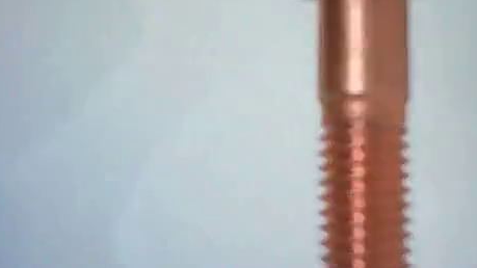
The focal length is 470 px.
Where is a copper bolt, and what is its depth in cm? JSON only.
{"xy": [364, 62], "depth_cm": 8.4}
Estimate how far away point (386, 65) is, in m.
0.085
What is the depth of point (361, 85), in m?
0.084
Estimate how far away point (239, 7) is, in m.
0.199
